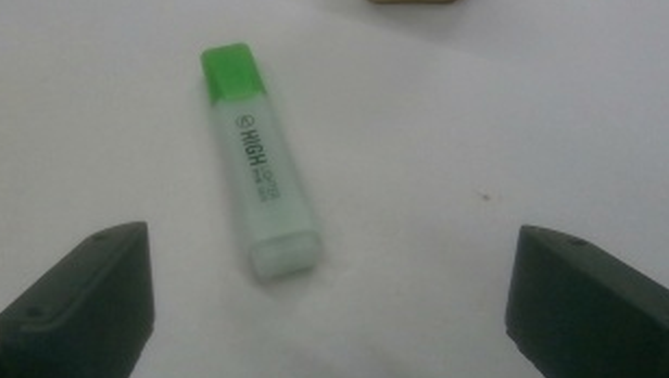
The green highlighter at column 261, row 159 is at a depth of 17.3 cm.
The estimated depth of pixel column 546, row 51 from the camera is 23.9 cm.
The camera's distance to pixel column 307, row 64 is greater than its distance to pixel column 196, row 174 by 4.6 cm.
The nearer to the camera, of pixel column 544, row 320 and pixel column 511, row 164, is pixel column 544, row 320.
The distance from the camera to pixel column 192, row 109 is 21.0 cm.
